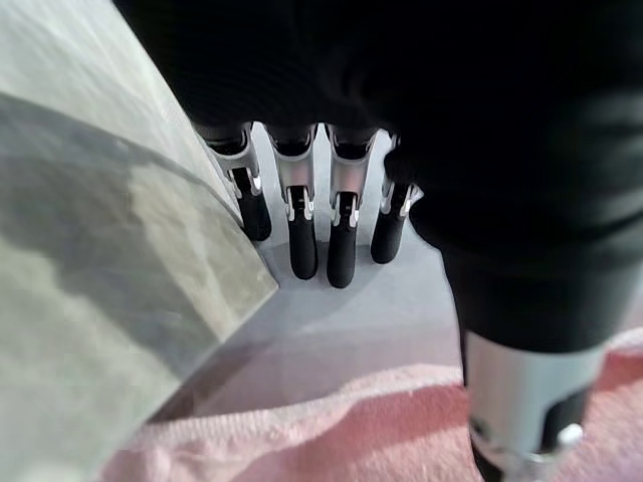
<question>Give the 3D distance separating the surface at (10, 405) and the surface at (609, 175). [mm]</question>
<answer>approx. 144 mm</answer>
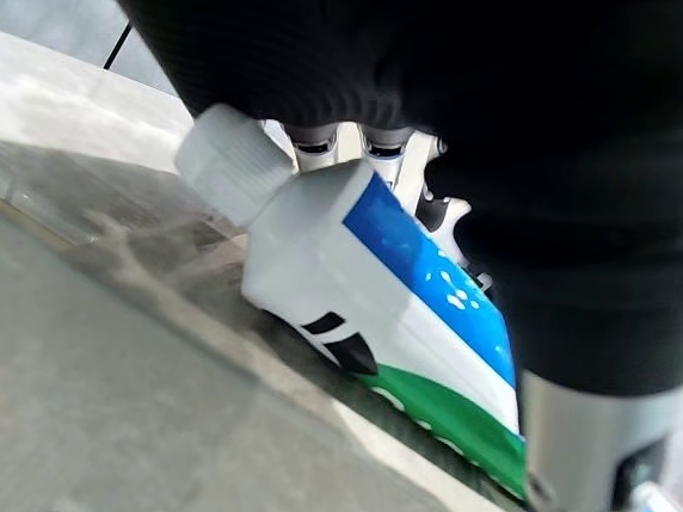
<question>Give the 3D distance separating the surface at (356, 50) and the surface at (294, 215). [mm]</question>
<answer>approx. 63 mm</answer>
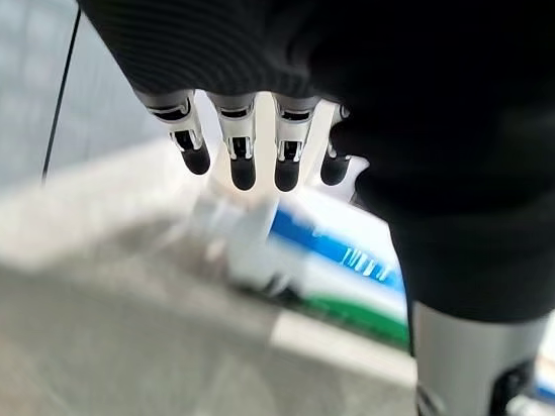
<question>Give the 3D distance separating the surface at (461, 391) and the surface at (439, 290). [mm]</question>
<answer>approx. 36 mm</answer>
